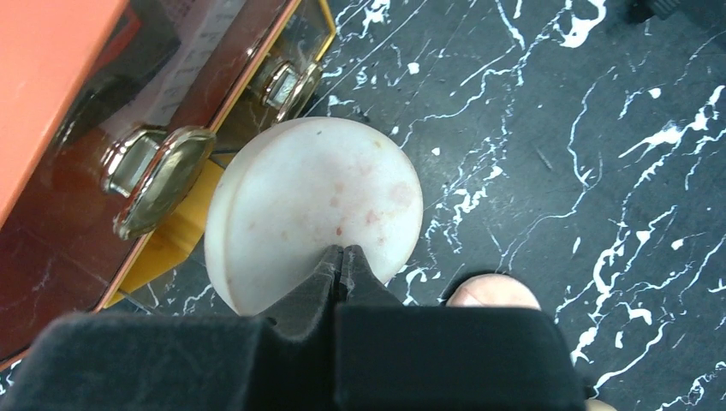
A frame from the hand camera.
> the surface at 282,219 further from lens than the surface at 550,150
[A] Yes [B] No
B
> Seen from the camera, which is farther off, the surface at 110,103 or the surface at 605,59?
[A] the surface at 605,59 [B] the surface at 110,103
A
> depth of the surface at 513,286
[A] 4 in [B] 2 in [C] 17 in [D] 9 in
D
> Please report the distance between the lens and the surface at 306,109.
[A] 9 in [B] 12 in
A
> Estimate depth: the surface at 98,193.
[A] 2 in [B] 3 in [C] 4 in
C
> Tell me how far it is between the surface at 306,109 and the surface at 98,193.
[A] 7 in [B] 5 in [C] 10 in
B
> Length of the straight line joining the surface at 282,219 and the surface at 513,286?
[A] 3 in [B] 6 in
B
